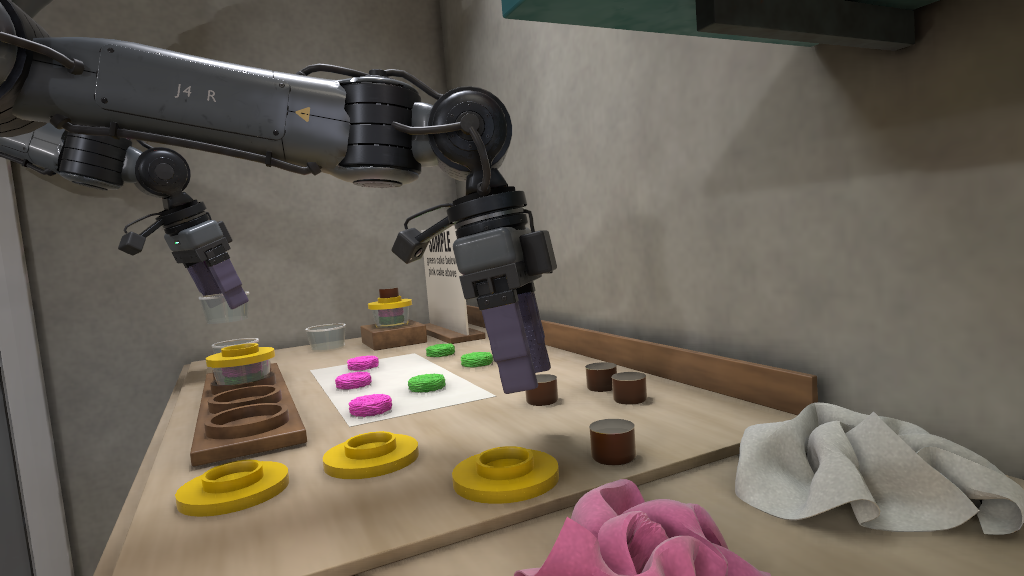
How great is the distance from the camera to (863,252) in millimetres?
496

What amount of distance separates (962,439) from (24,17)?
74.1 centimetres

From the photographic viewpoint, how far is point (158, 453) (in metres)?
0.581

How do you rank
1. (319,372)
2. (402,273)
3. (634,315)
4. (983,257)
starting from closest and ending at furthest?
(983,257)
(634,315)
(319,372)
(402,273)

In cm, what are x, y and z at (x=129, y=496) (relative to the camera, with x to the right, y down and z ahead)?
(-32.9, 17.9, 50.5)

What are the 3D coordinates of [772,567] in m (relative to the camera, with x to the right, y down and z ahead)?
(0.146, 0.157, 0.330)

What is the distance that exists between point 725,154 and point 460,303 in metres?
0.585

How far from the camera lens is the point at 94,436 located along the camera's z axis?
3.505 feet

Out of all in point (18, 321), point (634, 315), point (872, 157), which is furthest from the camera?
point (18, 321)

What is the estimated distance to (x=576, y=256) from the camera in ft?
2.982

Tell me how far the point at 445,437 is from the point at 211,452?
0.212 metres

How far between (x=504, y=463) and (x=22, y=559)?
1083 millimetres

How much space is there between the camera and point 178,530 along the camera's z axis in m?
0.412

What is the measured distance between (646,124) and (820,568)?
53.8 centimetres

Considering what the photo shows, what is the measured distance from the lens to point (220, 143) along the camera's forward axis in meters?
0.453

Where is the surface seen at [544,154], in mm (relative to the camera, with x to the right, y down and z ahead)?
(53, -219, 963)

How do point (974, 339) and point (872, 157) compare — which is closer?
point (974, 339)

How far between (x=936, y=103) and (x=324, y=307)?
1081mm

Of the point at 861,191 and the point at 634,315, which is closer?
the point at 861,191

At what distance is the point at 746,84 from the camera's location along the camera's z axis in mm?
585

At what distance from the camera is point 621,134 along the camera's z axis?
77.5cm

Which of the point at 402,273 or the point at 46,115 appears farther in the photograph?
the point at 402,273

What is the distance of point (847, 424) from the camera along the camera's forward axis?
0.435 metres
